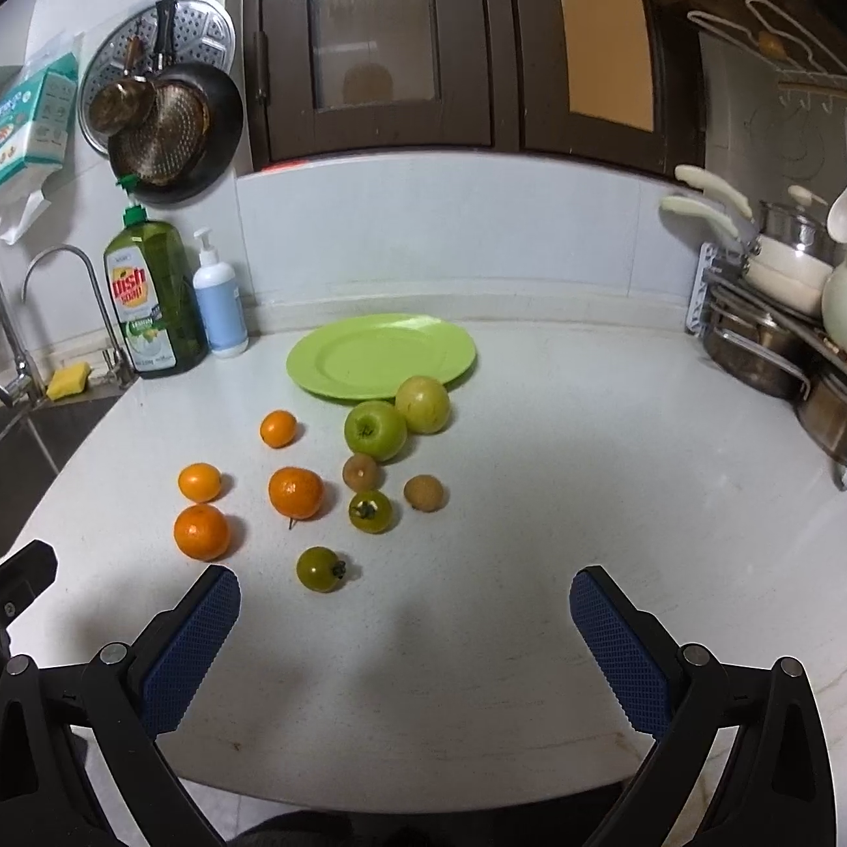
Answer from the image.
From the image, the width of the green apple at pixel (375,430) is estimated at 50mm.
The camera is separated from the green plate by 484mm.
The real width of the green tomato at pixel (368,510) is roughly 30mm.
The green plate at pixel (365,357) and the green apple at pixel (375,430) are 200mm apart.
Of the green tomato at pixel (368,510) and the green apple at pixel (375,430), nearest the camera position is the green tomato.
